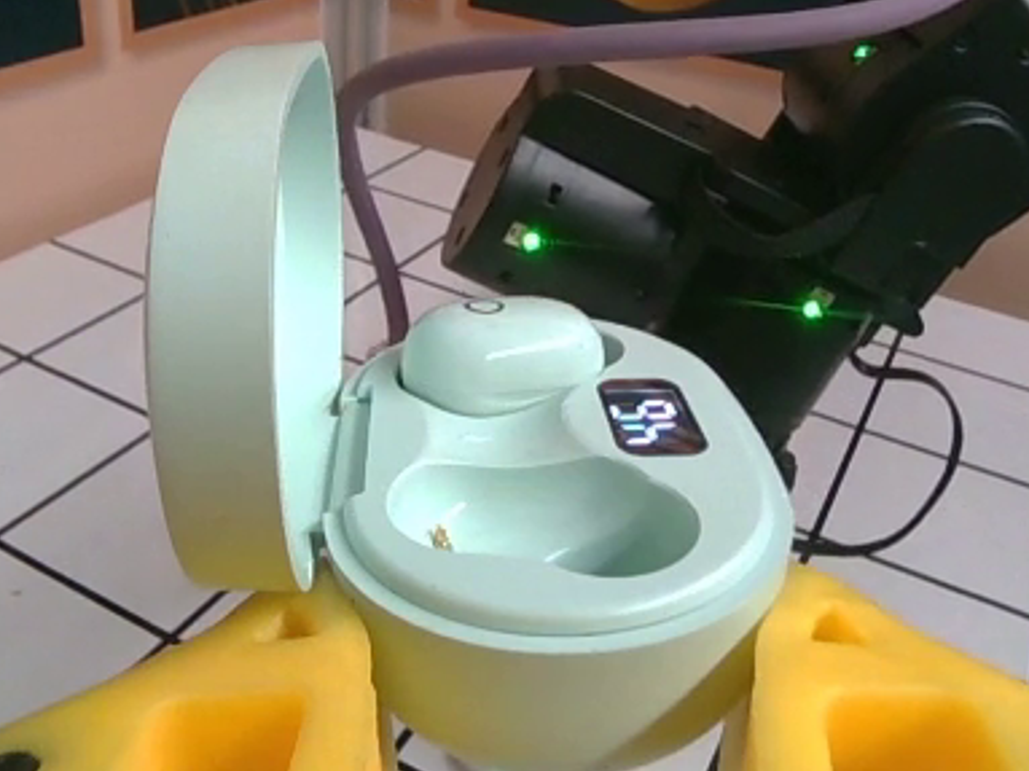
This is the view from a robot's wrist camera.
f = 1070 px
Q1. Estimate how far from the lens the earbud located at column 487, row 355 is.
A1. Depth: 10.4 cm.

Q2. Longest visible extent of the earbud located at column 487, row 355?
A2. Best guess, 2.1 cm.

